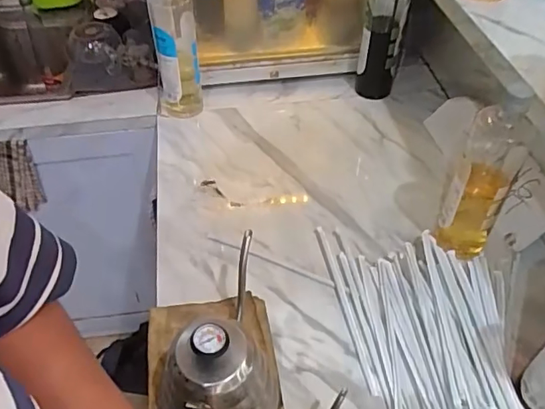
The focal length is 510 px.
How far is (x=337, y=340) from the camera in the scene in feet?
2.16

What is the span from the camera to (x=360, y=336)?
0.66 m

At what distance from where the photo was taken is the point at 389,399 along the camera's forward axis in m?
0.60

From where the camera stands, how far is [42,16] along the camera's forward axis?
118.5cm

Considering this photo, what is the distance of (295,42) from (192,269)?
536mm

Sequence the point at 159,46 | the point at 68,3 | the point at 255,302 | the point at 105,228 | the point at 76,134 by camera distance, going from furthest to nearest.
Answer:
the point at 68,3 → the point at 105,228 → the point at 76,134 → the point at 159,46 → the point at 255,302

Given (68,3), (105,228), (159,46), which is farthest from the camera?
(68,3)

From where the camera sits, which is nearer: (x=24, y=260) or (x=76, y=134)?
(x=24, y=260)

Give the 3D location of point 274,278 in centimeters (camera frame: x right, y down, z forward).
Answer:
(0.2, 10.5, 72.4)

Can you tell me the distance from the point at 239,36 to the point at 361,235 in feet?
1.63

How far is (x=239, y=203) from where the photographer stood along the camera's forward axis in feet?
2.71

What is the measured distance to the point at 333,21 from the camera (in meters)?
0.98

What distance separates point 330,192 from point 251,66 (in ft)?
1.06

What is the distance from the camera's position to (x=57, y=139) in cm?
97.9

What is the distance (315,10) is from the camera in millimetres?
982

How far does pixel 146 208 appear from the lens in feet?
3.61

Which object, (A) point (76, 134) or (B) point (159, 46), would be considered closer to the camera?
(B) point (159, 46)

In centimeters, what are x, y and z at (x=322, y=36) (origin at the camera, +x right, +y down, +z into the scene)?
(9.9, -33.8, 101.8)

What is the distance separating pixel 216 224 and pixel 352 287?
0.23 metres

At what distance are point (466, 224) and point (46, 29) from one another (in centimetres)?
104.0

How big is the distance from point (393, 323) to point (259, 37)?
0.64 metres

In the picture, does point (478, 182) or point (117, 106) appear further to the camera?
point (117, 106)

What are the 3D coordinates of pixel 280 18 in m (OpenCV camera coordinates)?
(0.015, -0.369, 1.002)
